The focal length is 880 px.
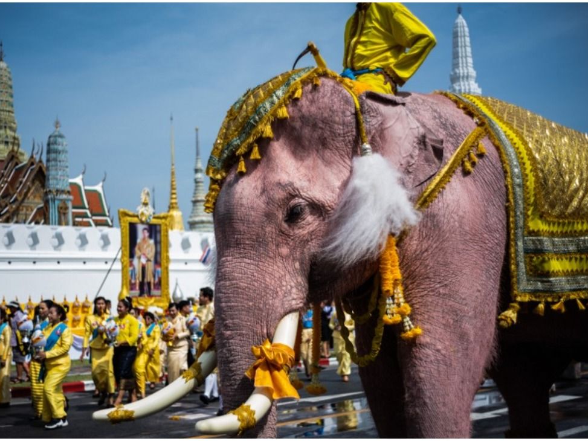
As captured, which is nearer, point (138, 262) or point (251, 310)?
point (251, 310)

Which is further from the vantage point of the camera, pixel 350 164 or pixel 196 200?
pixel 196 200

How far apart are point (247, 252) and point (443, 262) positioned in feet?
2.50

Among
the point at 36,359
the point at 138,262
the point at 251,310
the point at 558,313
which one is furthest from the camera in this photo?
the point at 138,262

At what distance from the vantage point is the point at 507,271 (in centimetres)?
360

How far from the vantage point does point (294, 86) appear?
332cm

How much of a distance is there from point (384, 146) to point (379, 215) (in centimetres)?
33

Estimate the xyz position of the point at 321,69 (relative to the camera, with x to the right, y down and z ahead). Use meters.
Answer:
(0.11, -0.59, 3.41)

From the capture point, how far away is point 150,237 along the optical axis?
23.5m

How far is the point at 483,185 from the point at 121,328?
9.87 m

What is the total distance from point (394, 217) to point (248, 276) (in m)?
0.59

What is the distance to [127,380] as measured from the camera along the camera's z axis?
12625 millimetres

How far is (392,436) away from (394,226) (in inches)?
40.0

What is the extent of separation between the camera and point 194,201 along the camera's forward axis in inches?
2098

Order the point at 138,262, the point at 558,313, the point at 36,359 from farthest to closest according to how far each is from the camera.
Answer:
1. the point at 138,262
2. the point at 36,359
3. the point at 558,313

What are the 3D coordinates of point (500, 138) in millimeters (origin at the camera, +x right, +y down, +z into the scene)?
(850, -337, 3656)

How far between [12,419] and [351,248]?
30.7 ft

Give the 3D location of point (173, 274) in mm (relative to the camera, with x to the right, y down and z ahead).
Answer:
(-3467, 1552, 25141)

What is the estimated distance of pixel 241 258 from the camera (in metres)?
3.20

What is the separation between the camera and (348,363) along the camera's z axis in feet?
48.2

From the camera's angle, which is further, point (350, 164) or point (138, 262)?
point (138, 262)

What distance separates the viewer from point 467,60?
50.5m

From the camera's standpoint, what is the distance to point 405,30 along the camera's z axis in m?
3.85
